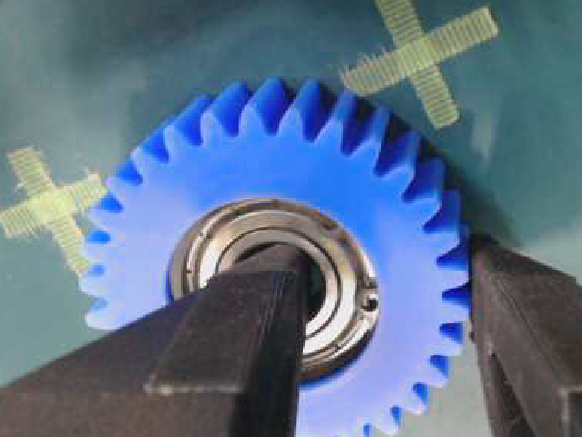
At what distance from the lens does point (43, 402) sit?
0.308 ft

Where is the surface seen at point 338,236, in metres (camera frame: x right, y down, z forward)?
(0.008, 0.003, 0.169)

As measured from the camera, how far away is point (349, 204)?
0.540ft

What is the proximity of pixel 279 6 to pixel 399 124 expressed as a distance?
1.07 inches

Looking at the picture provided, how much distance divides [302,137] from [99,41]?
3.7 cm

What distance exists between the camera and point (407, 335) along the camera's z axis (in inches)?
6.62

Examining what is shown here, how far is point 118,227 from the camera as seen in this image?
17.2cm

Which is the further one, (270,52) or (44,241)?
(44,241)

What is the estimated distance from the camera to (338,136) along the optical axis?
0.162m

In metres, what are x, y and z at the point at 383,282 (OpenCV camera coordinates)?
(0.016, 0.011, 0.166)

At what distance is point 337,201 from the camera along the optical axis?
0.165m

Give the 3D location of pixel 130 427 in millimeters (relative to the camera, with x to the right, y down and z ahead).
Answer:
(-14, 19, 89)

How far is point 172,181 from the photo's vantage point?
0.168 meters

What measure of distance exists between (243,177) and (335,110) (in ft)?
0.063

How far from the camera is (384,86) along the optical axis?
0.529 feet

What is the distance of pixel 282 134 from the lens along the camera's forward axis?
0.163 m

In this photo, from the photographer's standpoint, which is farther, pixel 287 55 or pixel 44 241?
pixel 44 241

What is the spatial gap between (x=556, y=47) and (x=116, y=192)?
0.077 meters

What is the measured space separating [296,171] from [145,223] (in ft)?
0.091
